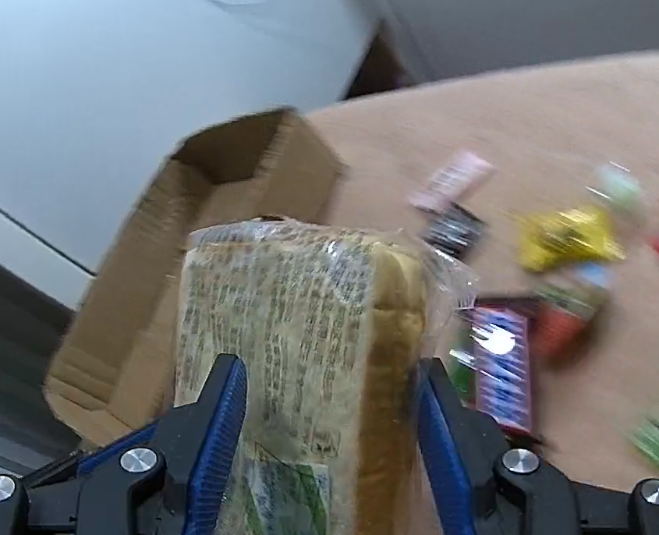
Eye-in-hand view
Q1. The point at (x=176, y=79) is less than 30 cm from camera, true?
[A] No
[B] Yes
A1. A

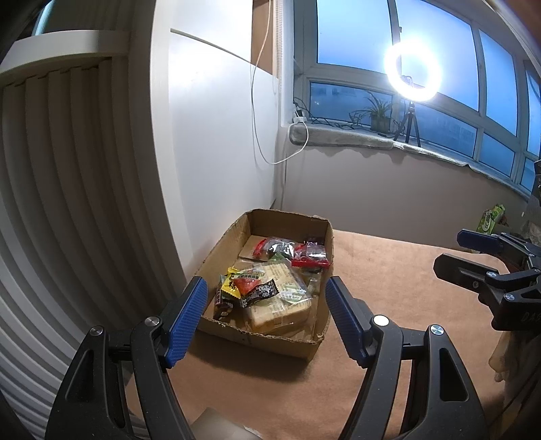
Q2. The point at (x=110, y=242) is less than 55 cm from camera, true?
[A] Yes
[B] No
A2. A

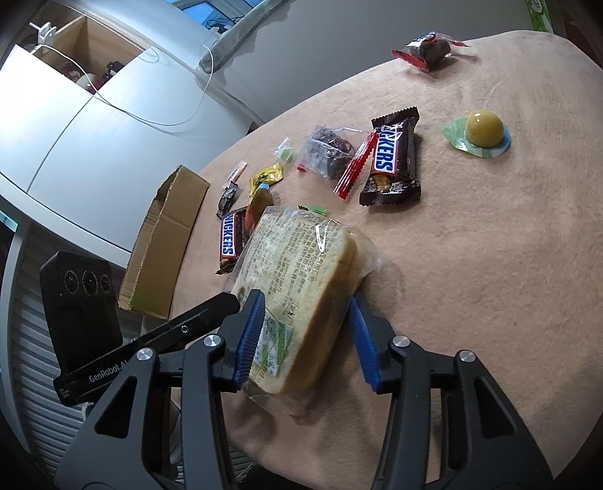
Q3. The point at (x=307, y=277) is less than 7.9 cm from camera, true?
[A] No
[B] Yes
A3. A

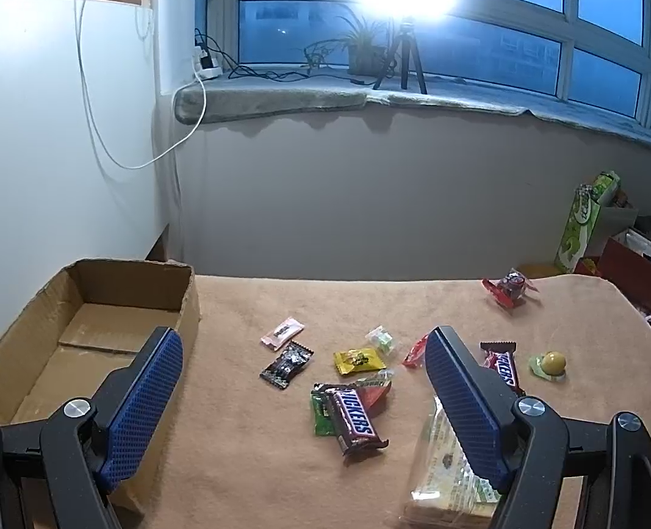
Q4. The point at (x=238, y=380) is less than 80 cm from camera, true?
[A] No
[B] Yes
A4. B

